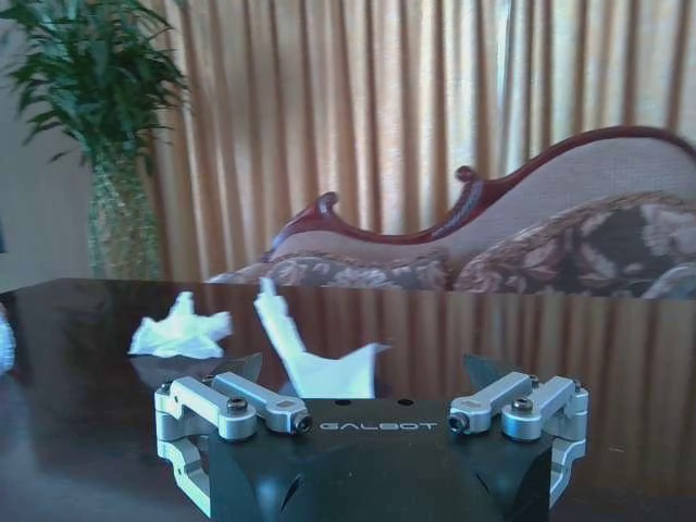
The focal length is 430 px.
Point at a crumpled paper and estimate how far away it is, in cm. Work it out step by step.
Location: (178, 332)
Opposite edges: (141, 322), (231, 327)
Apparent span = sqrt((231 - 141)^2 + (327 - 322)^2) = 90 px
True span ≈ 7.9 cm
Depth = focal length * true span / apparent span = 430 * 7.9 / 90 = 37.7 cm
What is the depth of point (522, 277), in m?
1.335
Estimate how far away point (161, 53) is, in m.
1.973
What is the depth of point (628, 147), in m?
1.424
